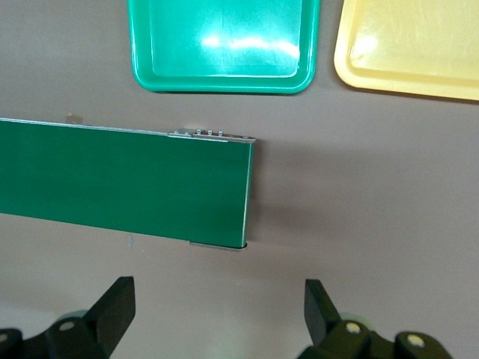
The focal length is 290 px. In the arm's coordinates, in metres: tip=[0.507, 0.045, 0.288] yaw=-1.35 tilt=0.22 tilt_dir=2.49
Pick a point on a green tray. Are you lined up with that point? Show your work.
Green tray: pixel (193, 45)
Spot straight below the gripper: (264, 171)
Offset right in the picture ~ -0.102 m
Offset up in the picture ~ 0.183 m
Picture right, in the arm's axes = (cos(yaw), sin(yaw)) = (cos(-1.35), sin(-1.35)) = (0.219, -0.976)
Picture up, in the arm's axes = (-sin(yaw), cos(yaw)) = (0.976, 0.219)
Move = offset right * picture right + offset up * picture up = -0.102 * (0.219, -0.976) + 0.183 * (0.976, 0.219) = (0.156, 0.140) m
Target = tip + move = (0.507, 0.045) + (0.156, 0.140) = (0.663, 0.185) m
Distance to move = sqrt(0.156**2 + 0.140**2) = 0.210 m
Lined up (within 0.02 m)? 0.210 >= 0.02, so no
